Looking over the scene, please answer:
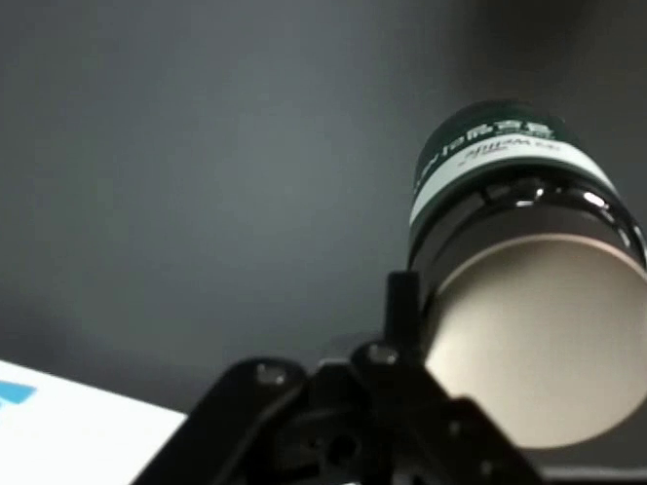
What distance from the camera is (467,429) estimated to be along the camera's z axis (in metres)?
0.094

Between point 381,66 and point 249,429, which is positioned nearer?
point 249,429

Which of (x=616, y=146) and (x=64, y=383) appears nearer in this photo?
(x=616, y=146)

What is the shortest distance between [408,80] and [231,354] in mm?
207

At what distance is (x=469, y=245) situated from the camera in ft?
0.491

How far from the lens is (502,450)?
9.0 cm

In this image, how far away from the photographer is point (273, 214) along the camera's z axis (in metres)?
0.418

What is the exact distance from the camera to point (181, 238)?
0.430m

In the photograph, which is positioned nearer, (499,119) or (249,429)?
(249,429)

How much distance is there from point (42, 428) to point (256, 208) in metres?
0.183

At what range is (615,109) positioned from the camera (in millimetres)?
371

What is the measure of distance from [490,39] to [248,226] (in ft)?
0.564

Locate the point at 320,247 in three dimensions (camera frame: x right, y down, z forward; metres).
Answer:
(-0.001, 0.003, 0.425)

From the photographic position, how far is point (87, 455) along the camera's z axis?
0.439 metres

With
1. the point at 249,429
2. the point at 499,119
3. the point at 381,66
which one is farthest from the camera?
the point at 381,66

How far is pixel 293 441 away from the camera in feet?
0.371

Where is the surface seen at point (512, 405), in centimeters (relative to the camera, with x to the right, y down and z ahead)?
(4.2, 3.6, 15.6)

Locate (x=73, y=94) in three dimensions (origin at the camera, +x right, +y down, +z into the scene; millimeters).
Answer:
(-131, -79, 399)

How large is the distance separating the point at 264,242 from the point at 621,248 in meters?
0.299

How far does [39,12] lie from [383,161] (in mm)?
190

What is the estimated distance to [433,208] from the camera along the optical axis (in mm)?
177

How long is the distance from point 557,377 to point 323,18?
0.870 ft

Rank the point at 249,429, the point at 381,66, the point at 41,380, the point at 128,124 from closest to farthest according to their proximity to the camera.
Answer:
the point at 249,429
the point at 381,66
the point at 128,124
the point at 41,380
